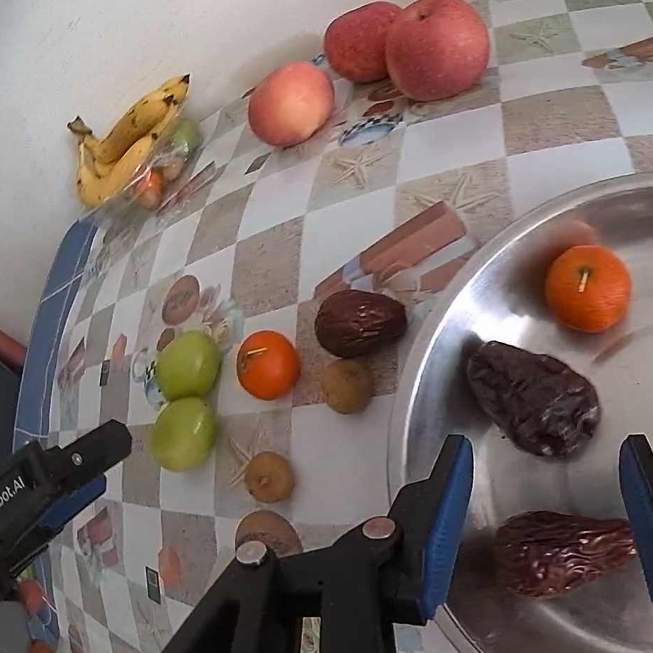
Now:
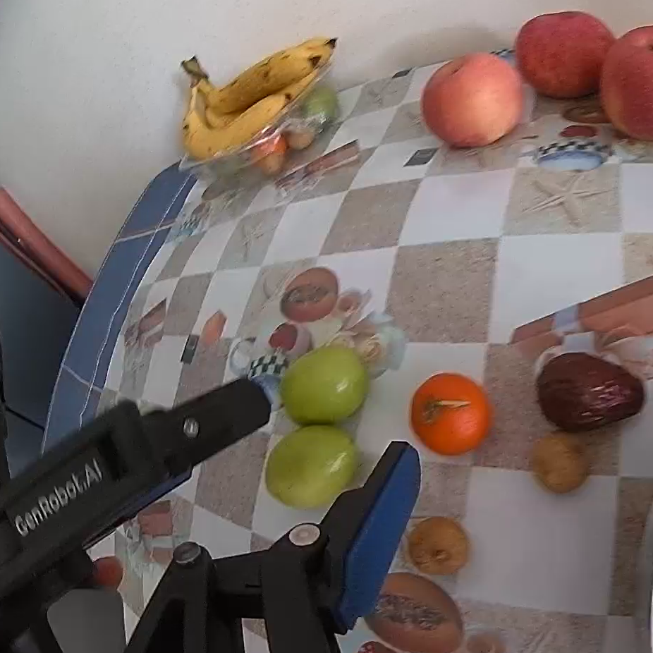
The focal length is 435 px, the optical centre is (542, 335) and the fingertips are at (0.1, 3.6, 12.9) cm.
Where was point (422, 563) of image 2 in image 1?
[254, 492]
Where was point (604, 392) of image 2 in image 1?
[358, 316]
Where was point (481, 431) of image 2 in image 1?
[290, 374]
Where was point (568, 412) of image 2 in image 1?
[333, 339]
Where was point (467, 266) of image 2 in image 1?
[282, 244]
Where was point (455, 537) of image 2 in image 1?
[274, 465]
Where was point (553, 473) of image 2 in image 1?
[331, 394]
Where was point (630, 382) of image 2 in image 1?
[391, 307]
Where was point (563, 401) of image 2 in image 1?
[330, 332]
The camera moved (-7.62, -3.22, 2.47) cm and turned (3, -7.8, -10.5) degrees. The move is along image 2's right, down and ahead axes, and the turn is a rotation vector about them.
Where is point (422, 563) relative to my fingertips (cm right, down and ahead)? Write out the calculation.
Match in image 1: (254, 492)
Lens distortion: too large to triangulate
Depth by eye ~ 14.9 cm
Right of the camera ~ -4.7 cm
Down from the camera ~ 8.9 cm
From the fingertips = (right, down, depth) - fingertips = (-4.7, 8.9, 14.9) - (0.1, 3.6, 12.9) = (-4.8, 5.3, 2.0) cm
Would closing now pinch that exact spot? no
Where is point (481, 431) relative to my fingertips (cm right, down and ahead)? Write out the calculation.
Match in image 1: (290, 374)
Lens distortion: too large to triangulate
Depth by eye ~ 17.5 cm
Right of the camera = (x - centre x) * depth / focal length = (481 - 542) * 17.5 / 435 = -2.5 cm
Down from the camera = (y - centre y) * depth / focal length = (431 - 335) * 17.5 / 435 = 3.9 cm
From the fingertips = (right, down, depth) - fingertips = (-2.5, 3.9, 17.5) - (0.1, 3.6, 12.9) = (-2.6, 0.3, 4.6) cm
Would closing now pinch that exact spot? no
